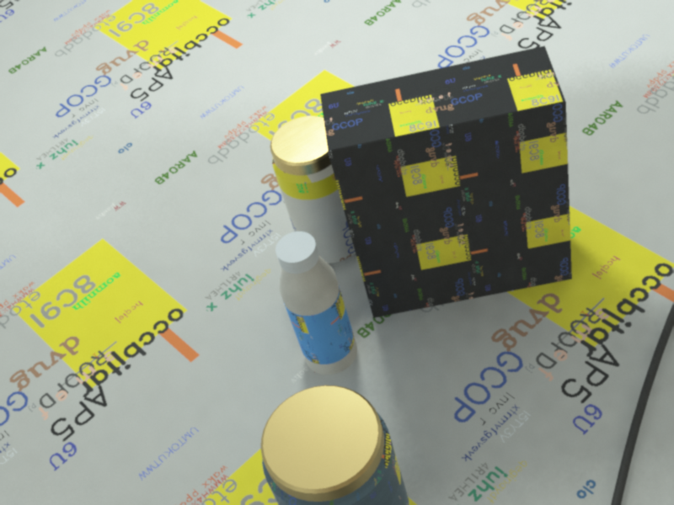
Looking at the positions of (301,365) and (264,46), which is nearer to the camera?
(301,365)

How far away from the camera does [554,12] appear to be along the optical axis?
1101 millimetres

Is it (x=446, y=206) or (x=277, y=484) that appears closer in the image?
(x=277, y=484)

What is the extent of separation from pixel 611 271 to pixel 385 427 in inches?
11.00

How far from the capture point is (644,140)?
0.96m

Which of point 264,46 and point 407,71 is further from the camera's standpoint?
point 264,46

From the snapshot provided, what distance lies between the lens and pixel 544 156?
30.08 inches

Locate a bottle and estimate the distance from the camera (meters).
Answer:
[315, 305], 0.789 meters

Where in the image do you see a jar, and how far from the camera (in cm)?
(330, 451), 67.4 cm

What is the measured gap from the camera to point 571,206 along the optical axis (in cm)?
92.5

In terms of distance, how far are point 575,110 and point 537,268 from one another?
21.6cm

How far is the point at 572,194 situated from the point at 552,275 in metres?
0.10

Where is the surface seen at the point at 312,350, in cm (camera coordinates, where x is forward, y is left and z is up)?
(83.5, 2.0, -7.8)

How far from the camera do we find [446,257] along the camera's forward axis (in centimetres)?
83.6

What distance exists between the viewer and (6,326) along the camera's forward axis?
37.81 inches

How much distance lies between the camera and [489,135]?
2.438 feet

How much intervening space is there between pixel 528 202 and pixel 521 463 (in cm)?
19.5

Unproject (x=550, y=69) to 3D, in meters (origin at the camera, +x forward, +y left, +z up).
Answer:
(0.750, -0.152, 0.131)

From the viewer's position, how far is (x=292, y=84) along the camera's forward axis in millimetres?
1106
